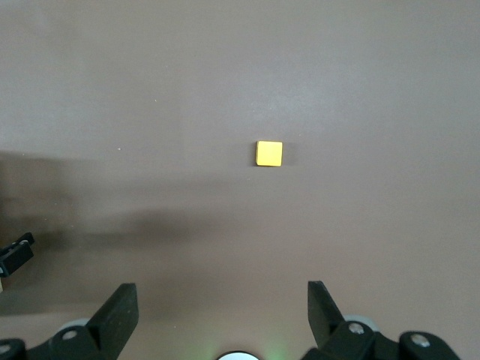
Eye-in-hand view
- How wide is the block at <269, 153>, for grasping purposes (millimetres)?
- The estimated width of the block at <269, 153> is 55 millimetres.
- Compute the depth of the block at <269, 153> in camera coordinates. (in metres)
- The block at <269, 153> has a depth from the camera of 0.614 metres.
